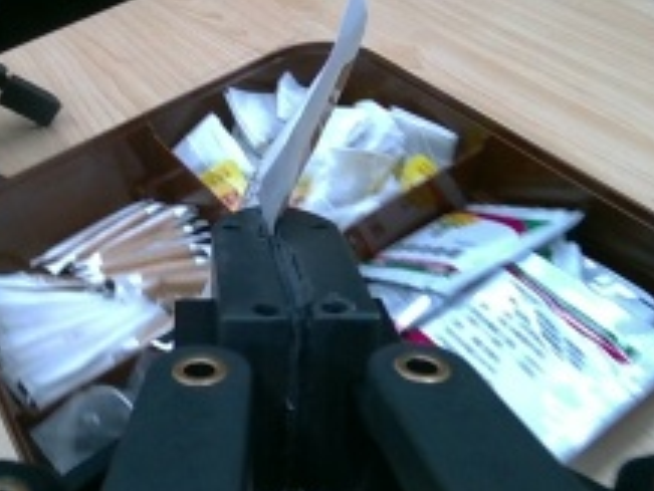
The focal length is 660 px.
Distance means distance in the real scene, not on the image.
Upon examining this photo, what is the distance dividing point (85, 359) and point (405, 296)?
13.2 cm

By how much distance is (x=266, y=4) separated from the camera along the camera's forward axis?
544 mm

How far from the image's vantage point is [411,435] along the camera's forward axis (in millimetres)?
63

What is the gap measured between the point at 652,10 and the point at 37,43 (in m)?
0.477

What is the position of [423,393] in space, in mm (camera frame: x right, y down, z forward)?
(9, 15, 70)

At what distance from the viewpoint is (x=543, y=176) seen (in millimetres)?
317

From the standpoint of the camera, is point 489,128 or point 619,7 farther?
point 619,7

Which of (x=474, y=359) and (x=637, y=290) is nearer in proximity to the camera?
(x=474, y=359)

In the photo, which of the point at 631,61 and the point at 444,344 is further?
the point at 631,61

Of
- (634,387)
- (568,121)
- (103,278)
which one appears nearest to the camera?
(634,387)

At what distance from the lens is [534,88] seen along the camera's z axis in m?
0.451

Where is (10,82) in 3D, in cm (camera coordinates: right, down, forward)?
(-21.1, -10.9, 40.7)

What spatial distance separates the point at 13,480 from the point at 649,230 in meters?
0.280

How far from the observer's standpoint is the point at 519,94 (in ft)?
1.464

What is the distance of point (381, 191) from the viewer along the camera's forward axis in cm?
31.4

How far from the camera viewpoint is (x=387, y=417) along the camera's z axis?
0.068m

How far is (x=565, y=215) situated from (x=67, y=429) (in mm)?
224

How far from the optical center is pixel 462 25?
50.7 centimetres

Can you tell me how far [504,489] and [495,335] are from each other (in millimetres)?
211

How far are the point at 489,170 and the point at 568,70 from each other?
6.55 inches

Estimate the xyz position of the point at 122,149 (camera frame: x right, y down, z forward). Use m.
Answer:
(-0.111, -0.052, 0.341)

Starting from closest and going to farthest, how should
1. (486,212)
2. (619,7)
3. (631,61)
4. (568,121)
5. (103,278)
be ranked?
(103,278)
(486,212)
(568,121)
(631,61)
(619,7)

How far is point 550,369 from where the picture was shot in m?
0.254
